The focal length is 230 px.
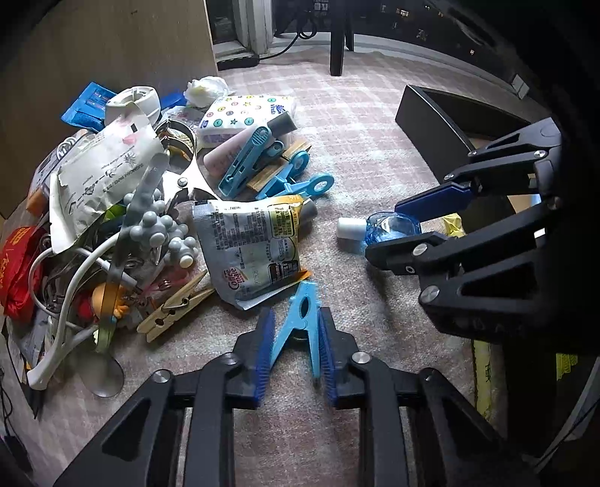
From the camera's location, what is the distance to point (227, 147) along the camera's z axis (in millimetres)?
140

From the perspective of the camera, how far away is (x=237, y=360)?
0.250 ft

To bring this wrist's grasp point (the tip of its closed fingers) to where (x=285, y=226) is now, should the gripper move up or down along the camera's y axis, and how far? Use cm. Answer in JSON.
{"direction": "up", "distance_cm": 4.9}

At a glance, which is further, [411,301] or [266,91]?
[266,91]

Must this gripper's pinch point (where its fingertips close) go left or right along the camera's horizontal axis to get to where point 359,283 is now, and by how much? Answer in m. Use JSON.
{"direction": "right", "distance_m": 0.038}

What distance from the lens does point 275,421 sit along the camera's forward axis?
4.04 inches

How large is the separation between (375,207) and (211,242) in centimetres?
10.9

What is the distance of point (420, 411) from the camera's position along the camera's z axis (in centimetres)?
5.6

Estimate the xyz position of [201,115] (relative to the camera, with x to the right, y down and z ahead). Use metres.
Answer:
(-0.084, -0.124, 0.167)

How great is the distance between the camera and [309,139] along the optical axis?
0.575ft

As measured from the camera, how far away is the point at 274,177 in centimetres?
14.2

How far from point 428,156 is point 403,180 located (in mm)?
42

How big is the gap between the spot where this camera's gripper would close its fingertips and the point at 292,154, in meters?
0.107

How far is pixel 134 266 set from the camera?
110 mm

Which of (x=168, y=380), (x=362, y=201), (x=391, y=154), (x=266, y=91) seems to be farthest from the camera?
(x=266, y=91)

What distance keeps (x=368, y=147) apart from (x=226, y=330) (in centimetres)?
17.5

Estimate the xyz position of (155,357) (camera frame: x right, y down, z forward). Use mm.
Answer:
(-87, 64, 114)

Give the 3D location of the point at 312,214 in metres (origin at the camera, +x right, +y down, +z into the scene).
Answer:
(0.010, -0.023, 0.133)

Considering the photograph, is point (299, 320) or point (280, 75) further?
point (280, 75)

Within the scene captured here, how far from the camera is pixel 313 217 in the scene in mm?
136

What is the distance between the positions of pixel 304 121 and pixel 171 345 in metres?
0.206

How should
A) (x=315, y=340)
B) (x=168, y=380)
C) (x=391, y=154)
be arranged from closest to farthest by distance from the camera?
(x=168, y=380), (x=315, y=340), (x=391, y=154)

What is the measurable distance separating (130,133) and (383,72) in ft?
1.093

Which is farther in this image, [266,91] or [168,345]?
[266,91]

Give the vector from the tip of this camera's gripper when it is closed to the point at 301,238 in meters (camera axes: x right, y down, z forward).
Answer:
(0.004, -0.045, 0.011)

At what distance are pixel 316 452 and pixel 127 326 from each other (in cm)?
13.9

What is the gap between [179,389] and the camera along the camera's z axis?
0.208ft
